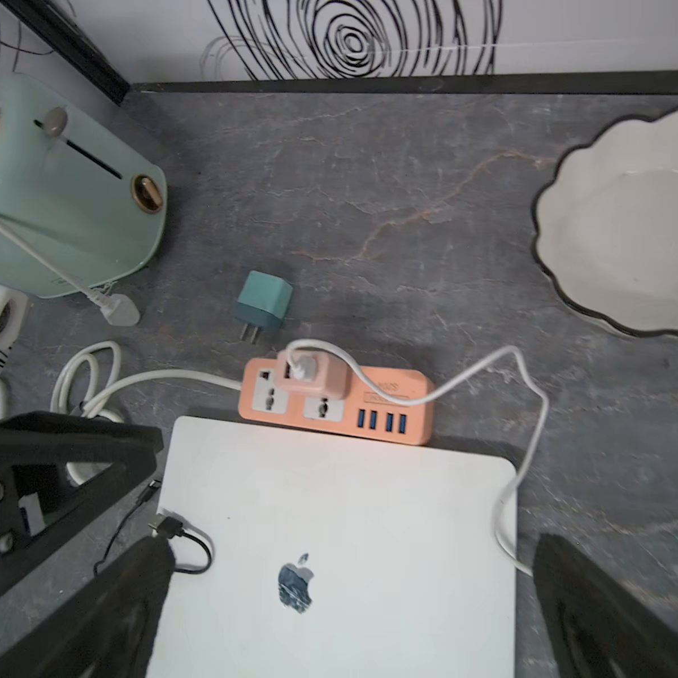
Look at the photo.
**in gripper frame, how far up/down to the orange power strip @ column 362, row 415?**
0.085 metres down.

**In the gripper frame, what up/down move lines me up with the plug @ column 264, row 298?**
0.036 metres down.

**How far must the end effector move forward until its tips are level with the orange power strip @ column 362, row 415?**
0.164 metres.

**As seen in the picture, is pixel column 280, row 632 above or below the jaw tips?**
Below.

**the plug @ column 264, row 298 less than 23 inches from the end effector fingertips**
Yes.

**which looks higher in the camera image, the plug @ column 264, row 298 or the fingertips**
The plug @ column 264, row 298.

